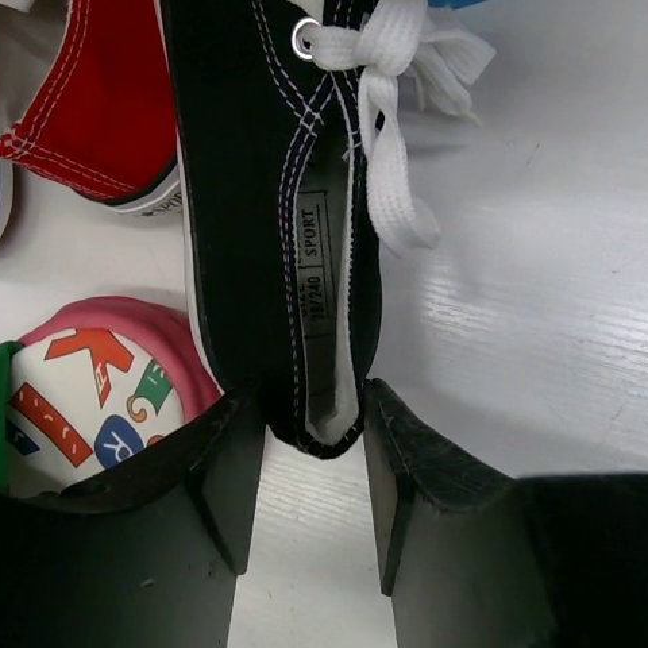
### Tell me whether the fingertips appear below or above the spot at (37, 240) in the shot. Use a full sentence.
In the shot, the fingertips are below the spot at (37, 240).

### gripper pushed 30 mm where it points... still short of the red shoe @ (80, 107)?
yep

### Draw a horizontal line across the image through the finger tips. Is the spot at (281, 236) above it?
Yep.

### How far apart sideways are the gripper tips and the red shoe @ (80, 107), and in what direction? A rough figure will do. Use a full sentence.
For the fingers to line up with the red shoe @ (80, 107), the hand should shift 70 mm left.

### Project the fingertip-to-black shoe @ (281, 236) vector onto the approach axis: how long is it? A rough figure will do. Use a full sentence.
To be level with the black shoe @ (281, 236), the gripper must still advance 25 mm.

